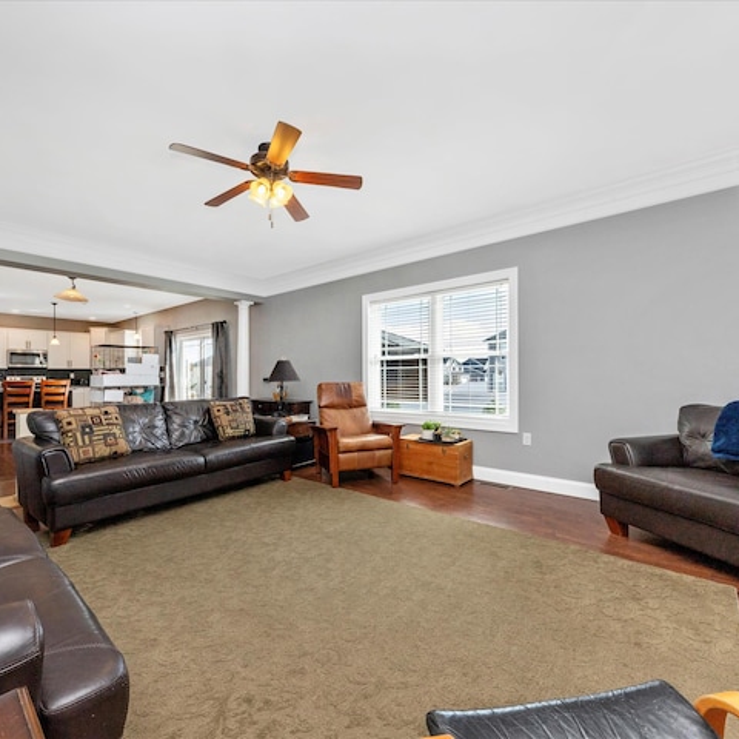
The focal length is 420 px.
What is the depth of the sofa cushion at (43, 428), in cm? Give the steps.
Edges: (27, 426), (58, 426)
Physical size ≈ 24.6 cm
Size in pixels = 58 − 27 = 31 px
Distance from the camera = focal length × physical size ÷ size in pixels = 420 × 24.6 ÷ 31 = 333.3 cm
